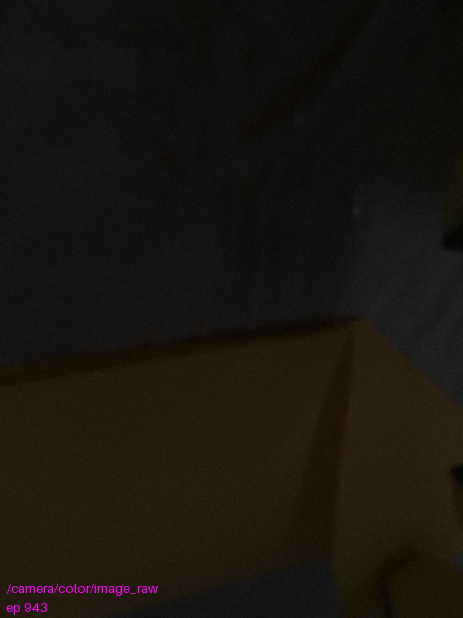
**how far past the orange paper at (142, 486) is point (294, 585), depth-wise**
Roughly 6.5 cm.

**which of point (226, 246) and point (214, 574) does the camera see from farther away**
Point (214, 574).

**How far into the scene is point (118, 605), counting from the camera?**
Roughly 15.6 cm.

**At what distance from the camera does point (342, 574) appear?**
Roughly 14.8 cm.

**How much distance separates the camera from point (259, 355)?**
Roughly 10.8 cm.

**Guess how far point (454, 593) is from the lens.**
Roughly 14.0 cm.

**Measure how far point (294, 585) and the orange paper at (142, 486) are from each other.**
Roughly 9.3 cm.

